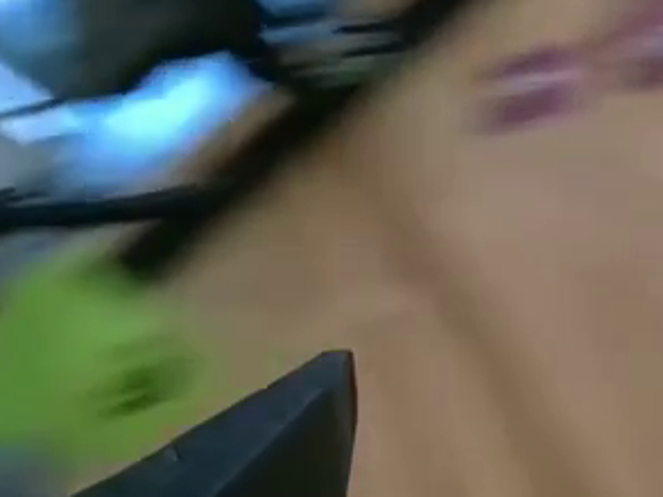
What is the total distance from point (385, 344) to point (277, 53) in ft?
0.93

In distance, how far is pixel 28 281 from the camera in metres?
0.62

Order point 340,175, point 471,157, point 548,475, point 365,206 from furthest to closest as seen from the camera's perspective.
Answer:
point 340,175 > point 365,206 > point 471,157 > point 548,475

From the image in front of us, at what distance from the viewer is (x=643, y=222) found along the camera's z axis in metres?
0.40

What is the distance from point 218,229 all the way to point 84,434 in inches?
9.01

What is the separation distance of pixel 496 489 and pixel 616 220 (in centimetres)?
17.0

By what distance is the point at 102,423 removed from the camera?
0.56m

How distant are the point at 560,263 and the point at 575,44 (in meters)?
0.19

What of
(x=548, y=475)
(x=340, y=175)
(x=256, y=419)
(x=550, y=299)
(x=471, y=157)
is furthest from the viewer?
(x=340, y=175)

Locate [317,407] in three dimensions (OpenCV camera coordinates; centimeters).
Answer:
(-0.1, 1.9, 9.0)

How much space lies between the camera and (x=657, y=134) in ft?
1.40

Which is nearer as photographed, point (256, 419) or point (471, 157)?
point (256, 419)

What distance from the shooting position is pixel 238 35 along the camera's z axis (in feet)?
2.01

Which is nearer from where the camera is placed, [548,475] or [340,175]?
[548,475]

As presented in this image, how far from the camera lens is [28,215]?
674 mm

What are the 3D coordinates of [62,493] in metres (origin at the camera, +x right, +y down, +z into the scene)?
(-0.212, 0.200, 0.656)

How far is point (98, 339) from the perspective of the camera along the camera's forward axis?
1.787 feet

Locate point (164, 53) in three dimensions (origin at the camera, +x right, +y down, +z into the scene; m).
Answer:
(-0.192, -0.235, 0.944)

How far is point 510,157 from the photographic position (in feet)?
1.66

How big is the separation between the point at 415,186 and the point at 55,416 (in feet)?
0.96

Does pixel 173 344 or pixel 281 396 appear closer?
pixel 281 396

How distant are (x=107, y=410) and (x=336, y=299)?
175 millimetres

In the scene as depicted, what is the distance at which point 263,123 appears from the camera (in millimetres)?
727
